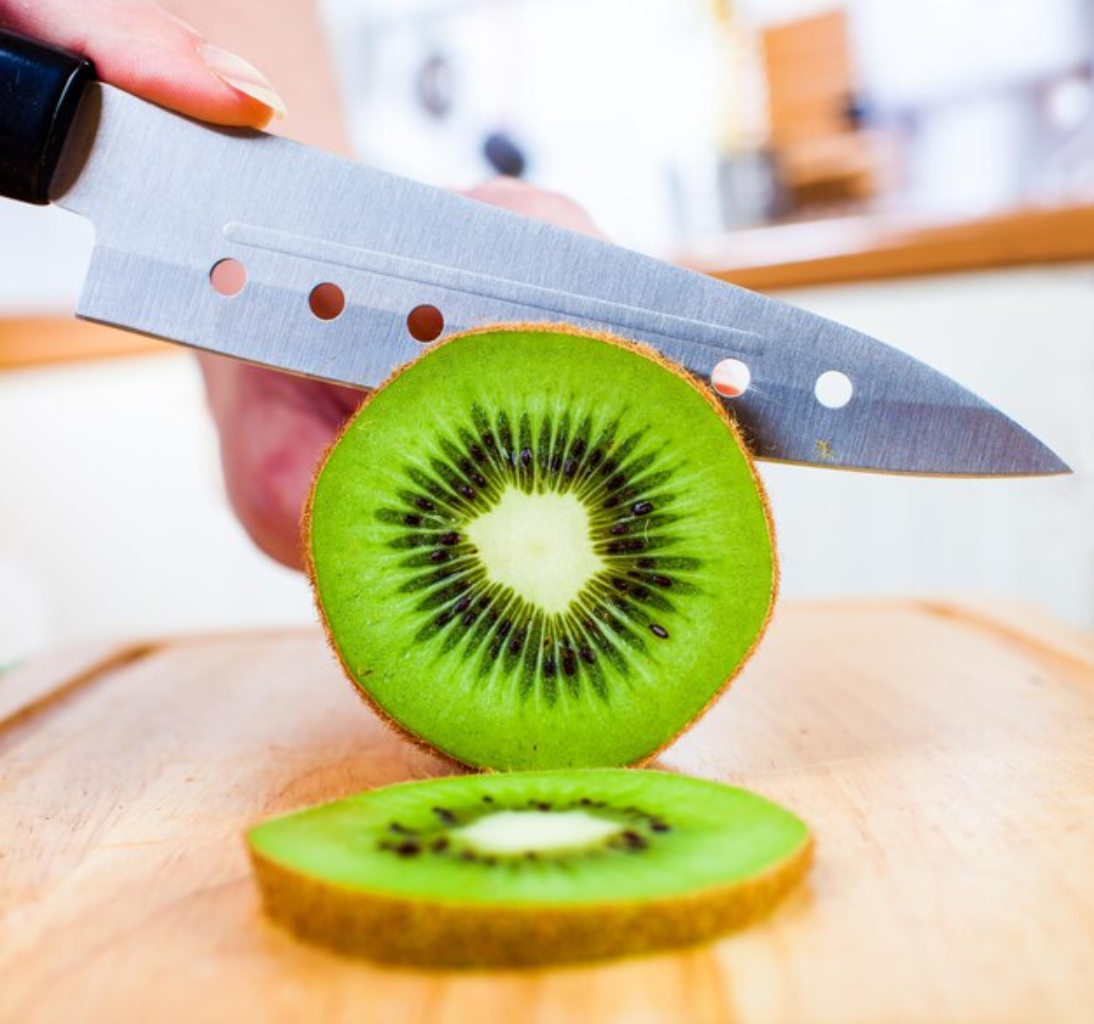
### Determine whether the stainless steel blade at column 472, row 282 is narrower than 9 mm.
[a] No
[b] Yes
a

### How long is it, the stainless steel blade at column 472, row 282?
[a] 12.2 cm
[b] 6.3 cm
a

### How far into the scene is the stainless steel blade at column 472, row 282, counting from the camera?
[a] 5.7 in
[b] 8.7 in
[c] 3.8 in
b

